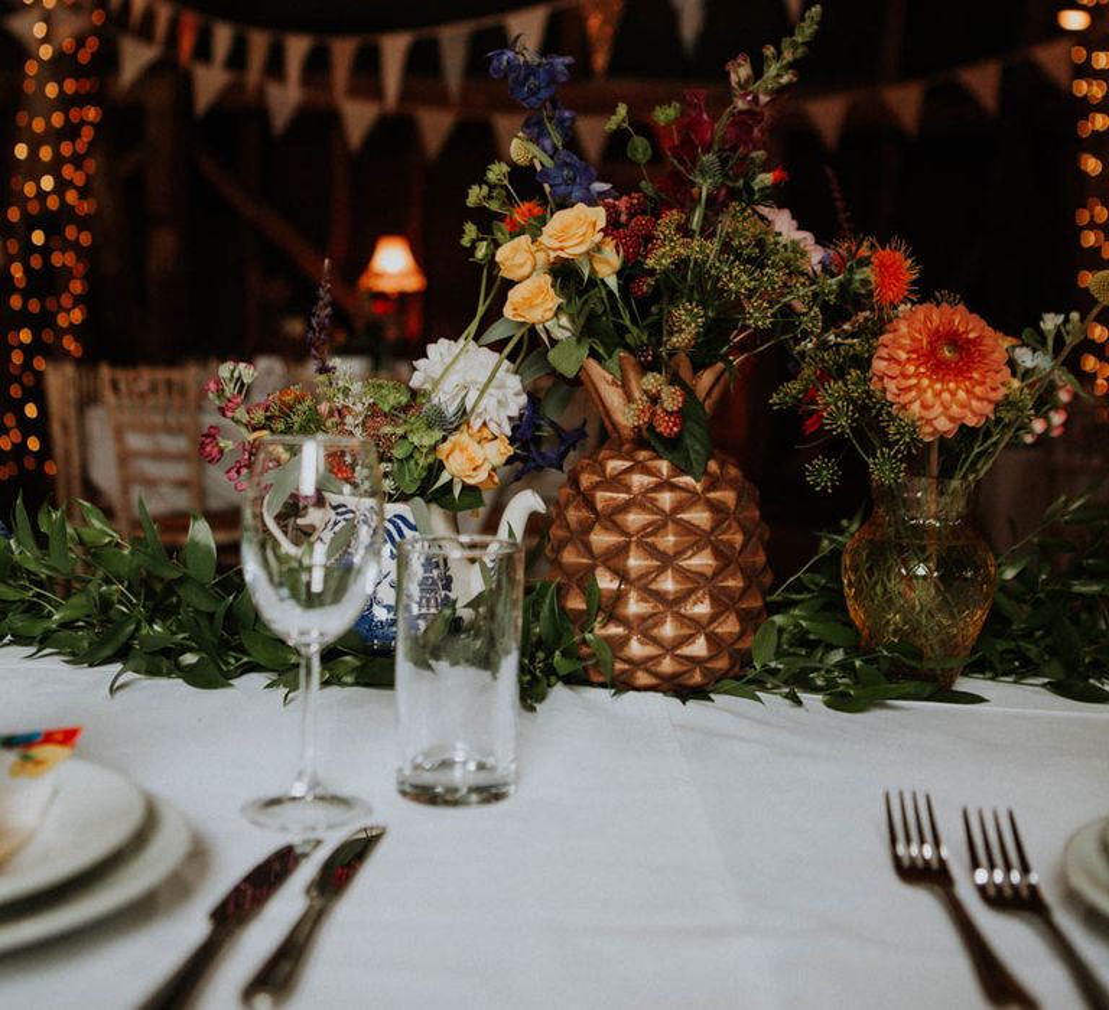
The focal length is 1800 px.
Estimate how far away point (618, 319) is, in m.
1.185
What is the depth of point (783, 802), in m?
0.966
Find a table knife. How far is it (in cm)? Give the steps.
Location: (311, 918)
Endpoints: (254, 1009), (373, 826)
Span in the image = √((373 − 254)² + (1009 − 826)²) = 218 px
Actual span ≈ 9.7 cm
Distance = focal length × actual span ÷ span in the image = 1800 × 9.7 ÷ 218 = 80.1 cm
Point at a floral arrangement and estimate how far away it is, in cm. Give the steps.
Location: (644, 250)
Endpoints: (627, 440), (662, 107)
Span in the image = √((662 − 627)² + (440 − 107)²) = 335 px
Actual span ≈ 21.7 cm
Distance = focal length × actual span ÷ span in the image = 1800 × 21.7 ÷ 335 = 116.6 cm
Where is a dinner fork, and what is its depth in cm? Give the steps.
Location: (934, 872)
Endpoints: (885, 794), (1012, 1004)
Span in the image = √((1012 − 885)² + (1004 − 794)²) = 245 px
Actual span ≈ 11.8 cm
Distance = focal length × actual span ÷ span in the image = 1800 × 11.8 ÷ 245 = 86.7 cm
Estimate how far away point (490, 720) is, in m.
0.944
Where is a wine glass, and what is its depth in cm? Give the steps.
Location: (309, 585)
Endpoints: (303, 830), (315, 435)
Span in the image = √((315 − 303)² + (830 − 435)²) = 395 px
Actual span ≈ 20.2 cm
Distance = focal length × actual span ÷ span in the image = 1800 × 20.2 ÷ 395 = 92.1 cm
